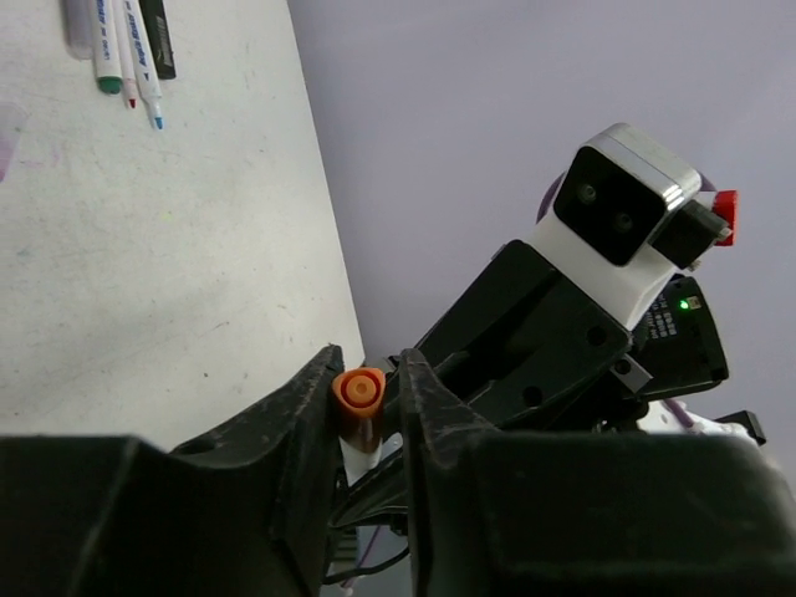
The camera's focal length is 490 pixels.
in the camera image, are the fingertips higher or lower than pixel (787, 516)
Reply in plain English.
In the camera image, the fingertips appear higher than pixel (787, 516).

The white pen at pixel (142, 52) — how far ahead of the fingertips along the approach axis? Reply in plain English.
Projected onto the approach axis, the distance from the fingertips to the white pen at pixel (142, 52) comes to 25.5 centimetres.

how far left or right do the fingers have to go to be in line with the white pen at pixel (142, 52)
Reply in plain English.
Taken left-right from the claw, the white pen at pixel (142, 52) is located 16.3 centimetres to the left.

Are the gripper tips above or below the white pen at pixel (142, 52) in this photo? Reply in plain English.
In the photo, the gripper tips are below the white pen at pixel (142, 52).

